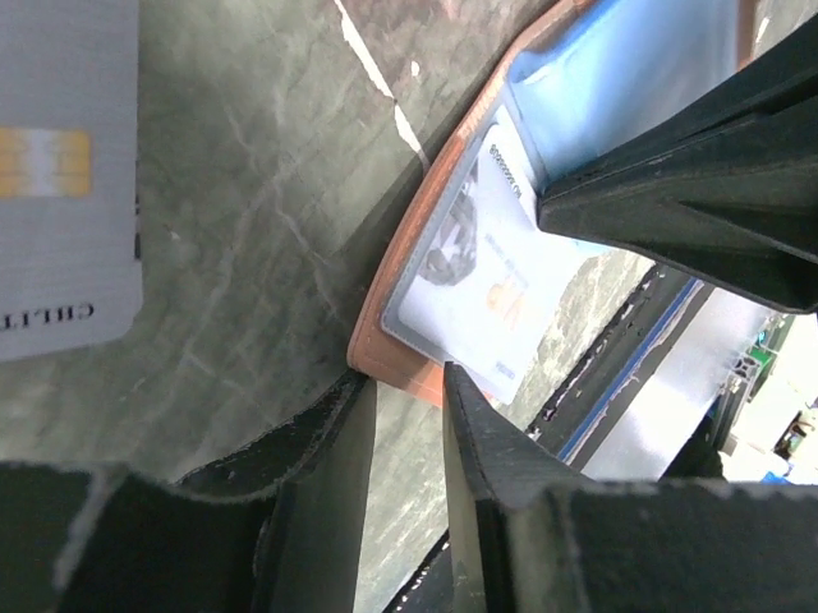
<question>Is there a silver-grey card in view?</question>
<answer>Yes</answer>
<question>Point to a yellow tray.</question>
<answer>Not visible</answer>
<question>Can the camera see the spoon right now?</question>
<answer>No</answer>
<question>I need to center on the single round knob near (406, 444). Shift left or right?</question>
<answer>Not visible</answer>
